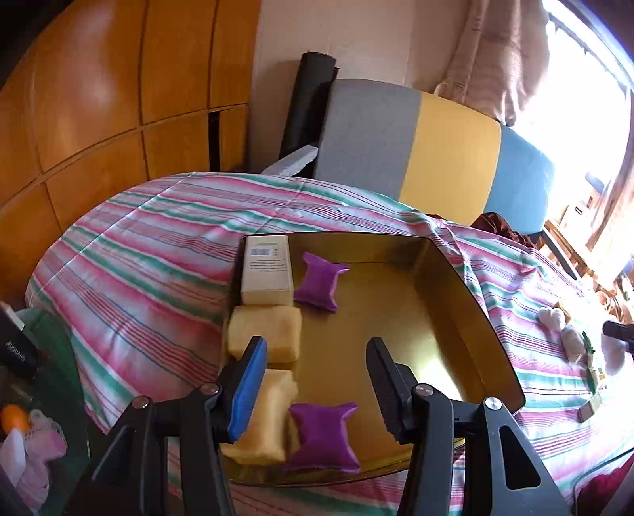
Looking through the camera, point (259, 447) is about 0.126 m away.
In the depth comparison of point (312, 100) and point (258, 318), the closer one is point (258, 318).
Between point (244, 129) and point (205, 133), the one more in the foreground is point (205, 133).
Seen from the camera, point (303, 122) lies at a depth of 0.936 m.
The distance from the camera to point (201, 326) is 0.252 m.
The 3D distance between point (205, 133) and point (259, 447) comes to 1.146 m.
The segment joining point (258, 318) and point (312, 100) has a length of 1.063 m.
Point (303, 122) and point (201, 326) sit about 1.022 m from each other.
